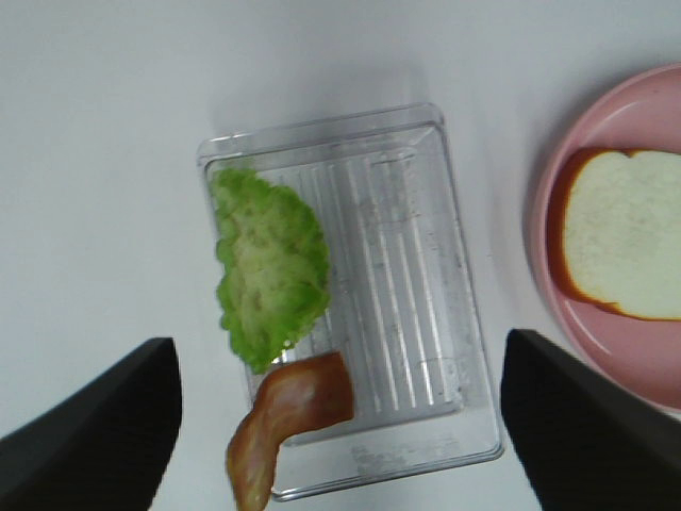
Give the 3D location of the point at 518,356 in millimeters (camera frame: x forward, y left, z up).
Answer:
(111, -38, -26)

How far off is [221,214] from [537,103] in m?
0.211

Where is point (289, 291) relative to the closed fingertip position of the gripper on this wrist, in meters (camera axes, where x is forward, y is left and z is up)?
(0.194, 0.029, -0.004)

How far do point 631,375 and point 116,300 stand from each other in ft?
1.054

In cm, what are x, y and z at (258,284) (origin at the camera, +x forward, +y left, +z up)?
(30.6, 4.7, -3.1)

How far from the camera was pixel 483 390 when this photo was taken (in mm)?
337

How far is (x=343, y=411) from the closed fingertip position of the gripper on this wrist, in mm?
218

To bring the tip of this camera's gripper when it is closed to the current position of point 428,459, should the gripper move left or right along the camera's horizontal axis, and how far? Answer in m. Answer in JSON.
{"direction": "right", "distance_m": 0.052}

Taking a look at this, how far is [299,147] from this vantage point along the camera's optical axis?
325mm

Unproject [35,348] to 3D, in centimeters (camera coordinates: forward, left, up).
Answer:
(31.6, 18.0, -6.9)

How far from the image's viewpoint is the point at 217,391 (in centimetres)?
32.4

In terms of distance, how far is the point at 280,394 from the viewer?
1.042ft

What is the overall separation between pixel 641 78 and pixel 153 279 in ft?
1.018

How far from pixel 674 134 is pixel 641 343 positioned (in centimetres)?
13.4

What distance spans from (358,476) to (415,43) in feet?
0.844

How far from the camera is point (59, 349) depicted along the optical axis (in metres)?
0.317

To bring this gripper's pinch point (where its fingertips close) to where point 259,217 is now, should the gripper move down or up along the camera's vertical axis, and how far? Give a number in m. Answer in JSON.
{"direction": "up", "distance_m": 0.040}

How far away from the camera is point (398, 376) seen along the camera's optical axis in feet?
1.089

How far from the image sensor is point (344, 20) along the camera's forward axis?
0.326 meters

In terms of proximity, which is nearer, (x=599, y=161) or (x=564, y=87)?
(x=599, y=161)

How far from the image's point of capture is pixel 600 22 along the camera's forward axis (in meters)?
0.338

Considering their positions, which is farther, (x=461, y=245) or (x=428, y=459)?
(x=461, y=245)

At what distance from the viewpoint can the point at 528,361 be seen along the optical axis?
0.351ft

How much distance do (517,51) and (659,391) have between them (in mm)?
229
